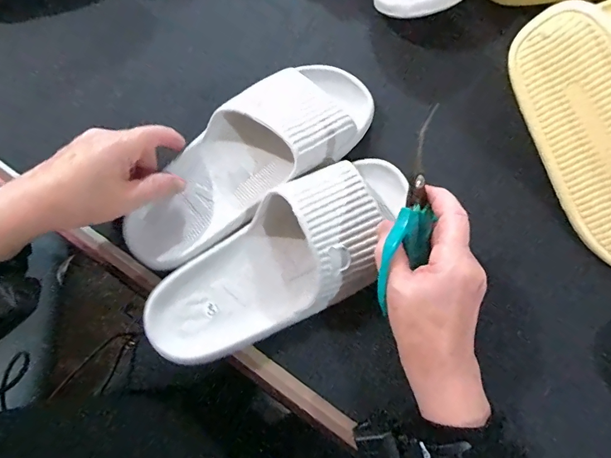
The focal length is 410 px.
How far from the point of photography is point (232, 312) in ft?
1.138

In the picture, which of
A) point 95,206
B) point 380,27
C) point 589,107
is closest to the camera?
point 95,206

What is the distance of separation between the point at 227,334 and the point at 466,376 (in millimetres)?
188

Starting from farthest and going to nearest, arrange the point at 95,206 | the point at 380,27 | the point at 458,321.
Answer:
the point at 380,27, the point at 95,206, the point at 458,321

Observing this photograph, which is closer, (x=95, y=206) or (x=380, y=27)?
(x=95, y=206)

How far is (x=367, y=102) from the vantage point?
0.392m

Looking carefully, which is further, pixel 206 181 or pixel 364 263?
pixel 206 181

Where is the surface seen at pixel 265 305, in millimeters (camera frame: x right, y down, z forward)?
(-35, 66, 348)

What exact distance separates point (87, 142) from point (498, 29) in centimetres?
42.5

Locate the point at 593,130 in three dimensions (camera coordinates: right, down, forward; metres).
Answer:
(0.249, -0.085, 0.347)

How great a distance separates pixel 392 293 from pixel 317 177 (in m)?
0.116

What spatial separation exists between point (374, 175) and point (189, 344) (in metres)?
0.221

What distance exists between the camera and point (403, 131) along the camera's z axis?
45.1cm

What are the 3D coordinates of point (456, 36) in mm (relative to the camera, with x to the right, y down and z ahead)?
(167, -213, 448)

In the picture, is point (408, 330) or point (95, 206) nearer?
point (408, 330)

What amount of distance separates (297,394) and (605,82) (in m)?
0.368

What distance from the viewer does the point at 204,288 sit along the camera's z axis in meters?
0.349

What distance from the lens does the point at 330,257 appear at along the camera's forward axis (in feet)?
1.032

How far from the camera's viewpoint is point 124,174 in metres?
0.318

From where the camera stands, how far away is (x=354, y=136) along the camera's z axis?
1.263 ft

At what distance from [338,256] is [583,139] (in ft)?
0.798

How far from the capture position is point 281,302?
0.347 metres

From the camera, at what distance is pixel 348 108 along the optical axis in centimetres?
38.3
